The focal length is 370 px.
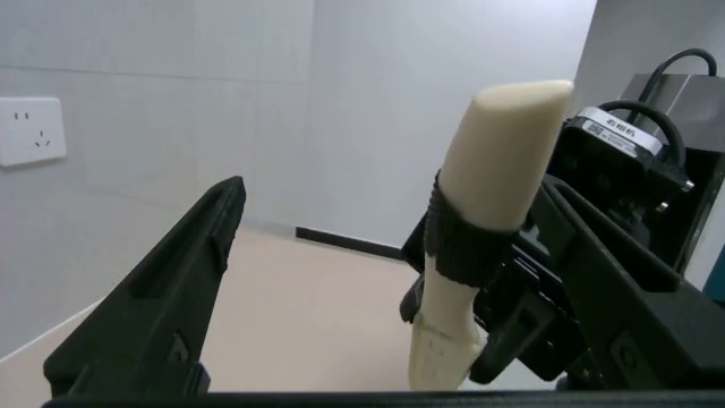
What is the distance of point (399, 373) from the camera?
2.023 ft

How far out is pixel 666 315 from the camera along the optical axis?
72 mm

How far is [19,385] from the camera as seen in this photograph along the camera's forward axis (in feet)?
1.60

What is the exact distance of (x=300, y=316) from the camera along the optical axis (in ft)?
2.31

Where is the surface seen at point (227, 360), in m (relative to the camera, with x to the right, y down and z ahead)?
(-0.205, 0.236, 0.568)

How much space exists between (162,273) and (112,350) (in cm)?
2.2

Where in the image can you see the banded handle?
[497, 170]

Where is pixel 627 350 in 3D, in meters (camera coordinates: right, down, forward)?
(0.059, 0.031, 0.080)

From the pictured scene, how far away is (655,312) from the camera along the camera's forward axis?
7.4cm

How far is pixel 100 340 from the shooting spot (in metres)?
0.07

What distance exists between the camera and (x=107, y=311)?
74mm

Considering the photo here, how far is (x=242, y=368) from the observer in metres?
0.56

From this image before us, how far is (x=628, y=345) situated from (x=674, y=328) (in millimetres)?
12

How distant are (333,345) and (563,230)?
1.977 ft
